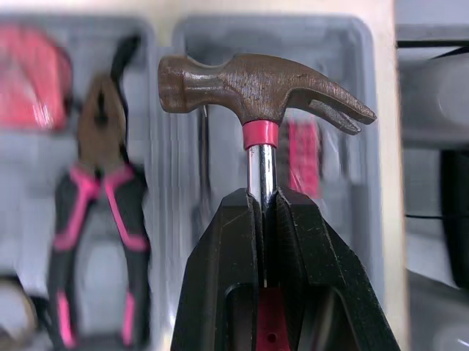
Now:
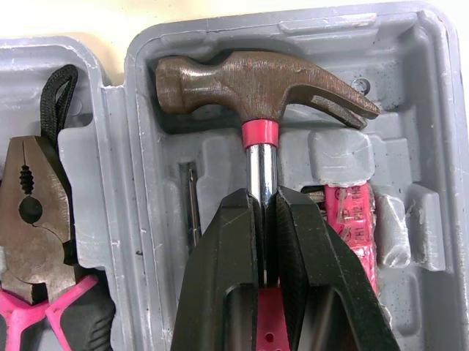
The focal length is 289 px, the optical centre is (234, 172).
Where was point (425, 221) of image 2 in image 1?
[351, 152]
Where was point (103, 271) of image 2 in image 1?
[143, 163]
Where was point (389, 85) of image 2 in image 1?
[334, 67]
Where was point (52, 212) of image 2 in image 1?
[115, 122]
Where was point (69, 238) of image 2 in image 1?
[123, 142]
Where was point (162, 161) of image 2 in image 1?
hidden
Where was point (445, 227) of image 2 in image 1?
[363, 157]
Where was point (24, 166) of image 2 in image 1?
[100, 94]
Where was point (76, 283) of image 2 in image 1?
[125, 170]
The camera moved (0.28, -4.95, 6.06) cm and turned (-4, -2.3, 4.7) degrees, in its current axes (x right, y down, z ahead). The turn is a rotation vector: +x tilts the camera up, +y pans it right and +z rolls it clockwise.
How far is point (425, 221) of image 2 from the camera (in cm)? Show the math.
Match in image 1: (351, 152)
Lens distortion: small
Corrected for the turn = (351, 152) rotated by (4, 2.3, -4.7) degrees = (363, 121)
Shift in y = 121 - 221 = -100 px
Pixels from centre = 121 - 172 = -51 px
Depth = (focal length * move down - pixels from centre * move ahead) / shift = (289 * (-4.95) - (-51) * 6.06) / (-100) = (-1430.55 - (-309.06)) / (-100) = -1121.49 / (-100) = 11.2 cm
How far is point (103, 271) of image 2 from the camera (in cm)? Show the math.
Match in image 1: (143, 163)
Lens distortion: small
Corrected for the turn = (143, 163) rotated by (4, 2.3, -4.7) degrees = (154, 150)
Shift in y = 150 - 271 = -121 px
Pixels from centre = 150 - 172 = -22 px
Depth = (focal length * move down - pixels from centre * move ahead) / shift = (289 * (-4.95) - (-22) * 6.06) / (-121) = (-1430.55 - (-133.32)) / (-121) = -1297.23 / (-121) = 10.7 cm
